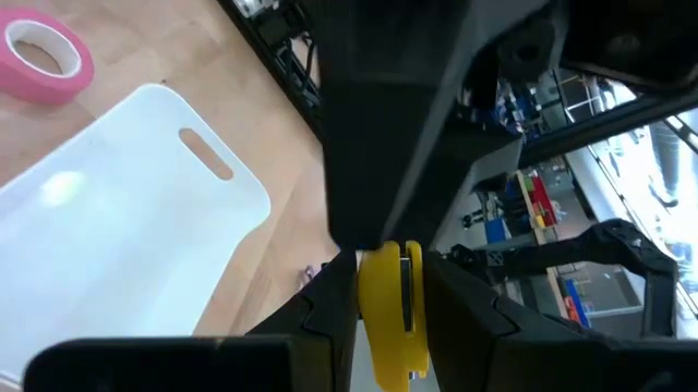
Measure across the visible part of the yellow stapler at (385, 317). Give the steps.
Physical size ≈ 1.6 cm
Endpoints: (363, 319), (424, 314)
Size in pixels = √((424 - 363)² + (319 - 314)²) = 61 px
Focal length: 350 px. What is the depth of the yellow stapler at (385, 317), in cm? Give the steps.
Depth = focal length × physical size / size in pixels = 350 × 1.6 / 61 = 9.2 cm
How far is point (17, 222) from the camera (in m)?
0.225
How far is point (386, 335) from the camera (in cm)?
9.5
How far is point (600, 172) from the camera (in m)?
4.505
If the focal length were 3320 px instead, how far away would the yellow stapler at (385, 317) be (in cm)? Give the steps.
Depth = focal length × physical size / size in pixels = 3320 × 1.6 / 61 = 87.1 cm
